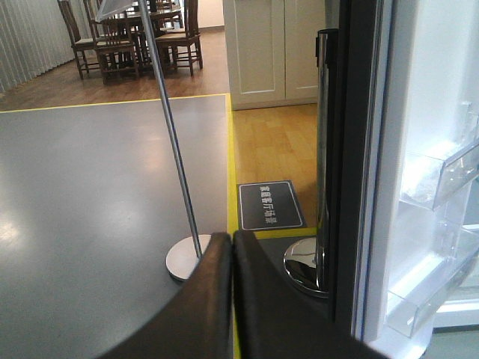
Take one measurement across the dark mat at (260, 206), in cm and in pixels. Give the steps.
Actual size: about 29.0 cm
Edges: (239, 208), (297, 203)
Size in the image = sqrt((297 - 239)^2 + (208 - 203)^2) = 58 px
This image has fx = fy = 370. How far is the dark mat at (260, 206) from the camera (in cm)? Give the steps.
Distance = focal length * actual size / size in the image = 370 * 29.0 / 58 = 185.0 cm
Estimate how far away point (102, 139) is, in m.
2.923
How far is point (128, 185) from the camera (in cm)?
218.1
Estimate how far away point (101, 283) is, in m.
1.459
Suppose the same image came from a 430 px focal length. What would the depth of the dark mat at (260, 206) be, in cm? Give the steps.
Distance = focal length * actual size / size in the image = 430 * 29.0 / 58 = 215.0 cm
